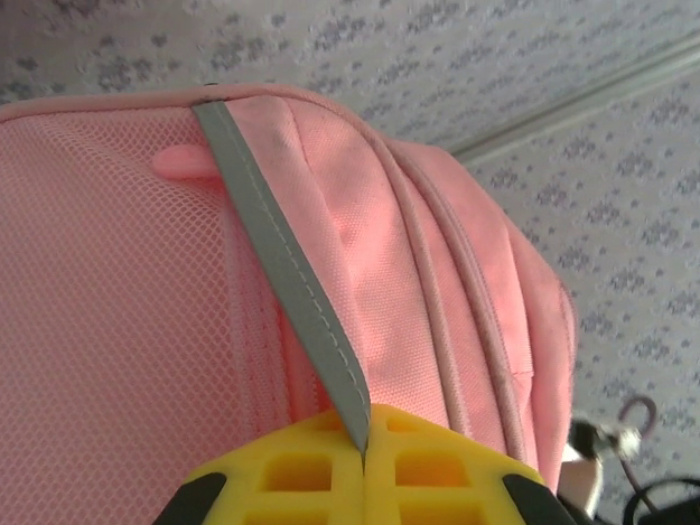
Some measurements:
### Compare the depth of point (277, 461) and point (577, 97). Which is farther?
point (577, 97)

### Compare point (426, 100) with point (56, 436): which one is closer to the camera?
point (56, 436)

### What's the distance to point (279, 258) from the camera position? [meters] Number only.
0.086

